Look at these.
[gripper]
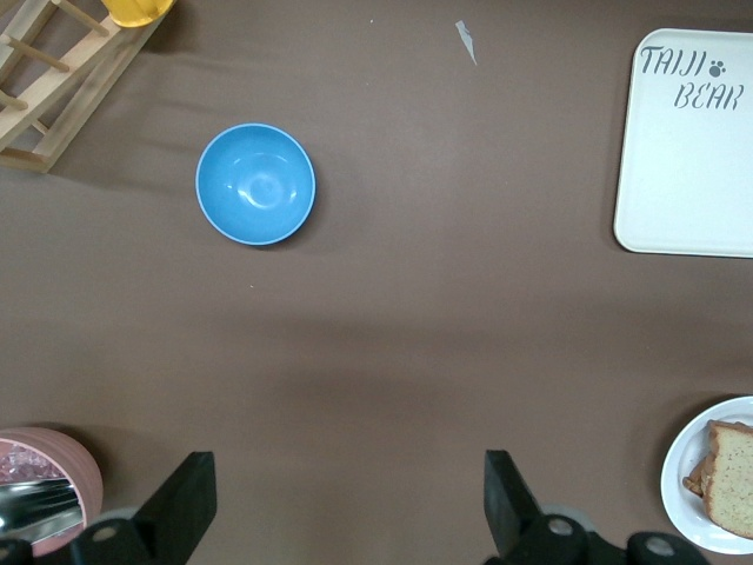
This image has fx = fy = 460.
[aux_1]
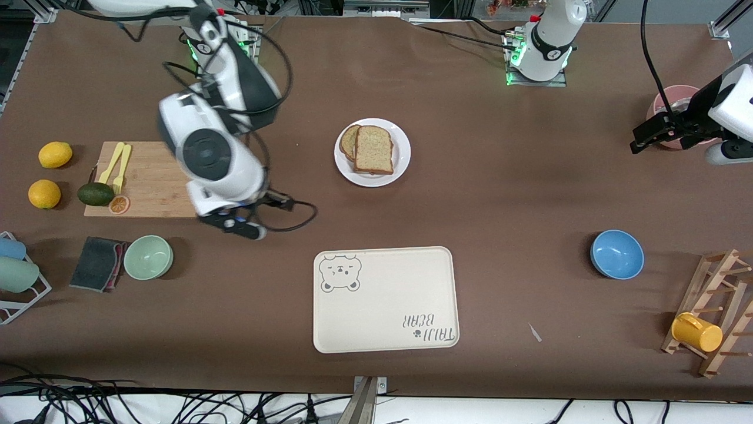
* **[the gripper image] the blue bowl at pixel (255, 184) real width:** 14 cm
